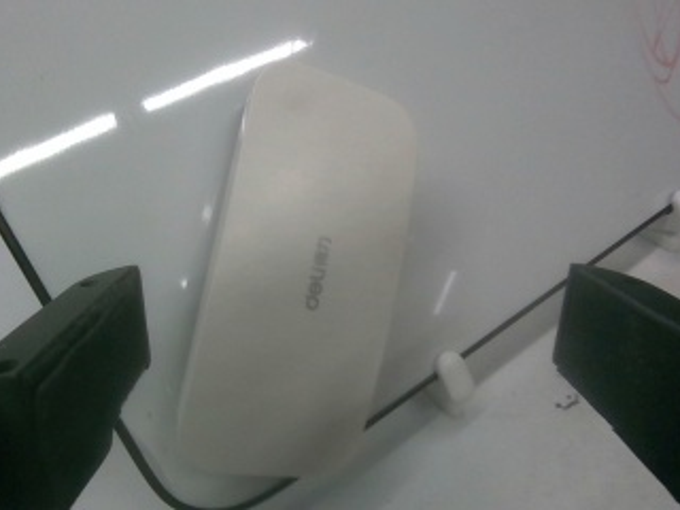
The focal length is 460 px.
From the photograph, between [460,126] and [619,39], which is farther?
[619,39]

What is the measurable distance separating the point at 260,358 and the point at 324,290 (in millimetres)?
28

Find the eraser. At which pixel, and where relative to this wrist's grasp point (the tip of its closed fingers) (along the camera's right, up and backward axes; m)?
(302,279), offset (-0.013, 0.000, -0.027)

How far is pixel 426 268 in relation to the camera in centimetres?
19.3

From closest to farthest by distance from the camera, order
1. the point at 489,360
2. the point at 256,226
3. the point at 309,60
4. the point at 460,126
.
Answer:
the point at 256,226 → the point at 309,60 → the point at 460,126 → the point at 489,360

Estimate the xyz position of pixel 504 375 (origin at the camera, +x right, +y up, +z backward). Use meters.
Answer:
(0.078, -0.057, -0.226)

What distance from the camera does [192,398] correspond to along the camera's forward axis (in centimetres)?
13.5

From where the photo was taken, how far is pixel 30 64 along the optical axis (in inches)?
5.13

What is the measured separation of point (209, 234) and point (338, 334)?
5.5cm

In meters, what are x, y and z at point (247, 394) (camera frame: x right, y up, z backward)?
(-0.028, -0.043, -0.139)

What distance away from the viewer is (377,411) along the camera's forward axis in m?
0.187

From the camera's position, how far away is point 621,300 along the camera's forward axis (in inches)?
3.17

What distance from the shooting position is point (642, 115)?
0.251 metres

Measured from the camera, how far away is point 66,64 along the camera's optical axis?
0.440 ft

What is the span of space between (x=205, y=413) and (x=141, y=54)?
0.377 ft

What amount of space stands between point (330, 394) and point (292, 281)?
0.128 ft

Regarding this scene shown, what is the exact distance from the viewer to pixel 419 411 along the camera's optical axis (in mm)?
215

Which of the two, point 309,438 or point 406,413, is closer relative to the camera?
point 309,438
